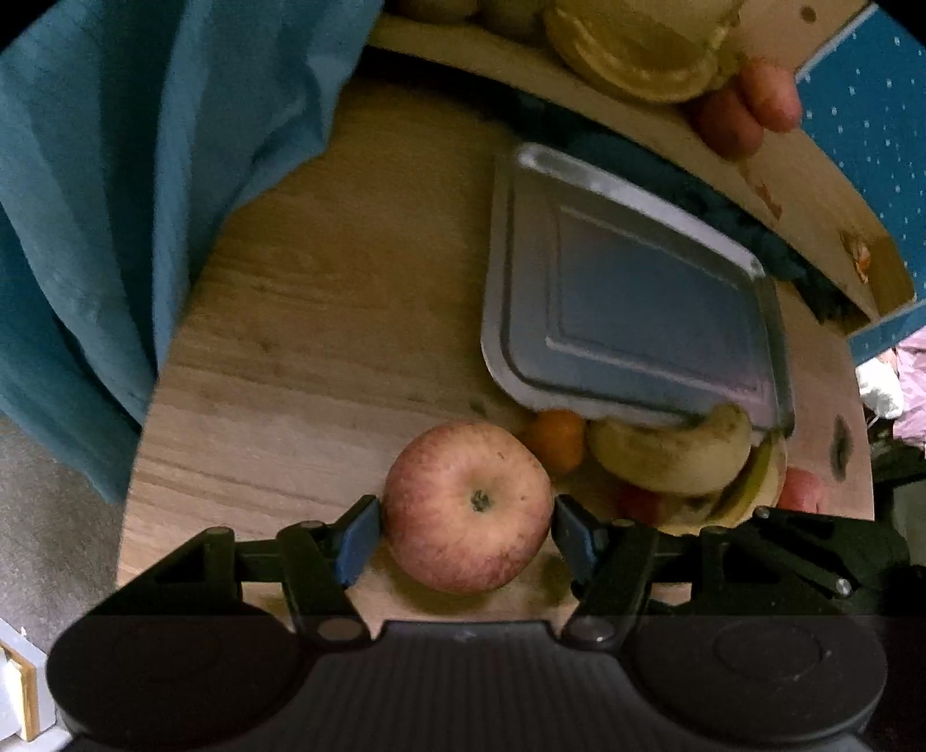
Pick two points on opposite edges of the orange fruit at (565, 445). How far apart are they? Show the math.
True size ≈ 3.1 cm
Edge pixels: (538, 413), (581, 463)
Apparent size = √((581 − 538)² + (463 − 413)²) = 66 px
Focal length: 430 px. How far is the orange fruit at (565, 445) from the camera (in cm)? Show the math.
Depth = focal length × true size ÷ apparent size = 430 × 3.1 ÷ 66 = 20.2 cm
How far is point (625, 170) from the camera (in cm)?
29.6
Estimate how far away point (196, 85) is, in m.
0.092
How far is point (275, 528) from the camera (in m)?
0.163
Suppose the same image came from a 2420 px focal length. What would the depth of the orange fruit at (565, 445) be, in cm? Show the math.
Depth = focal length × true size ÷ apparent size = 2420 × 3.1 ÷ 66 = 113.7 cm
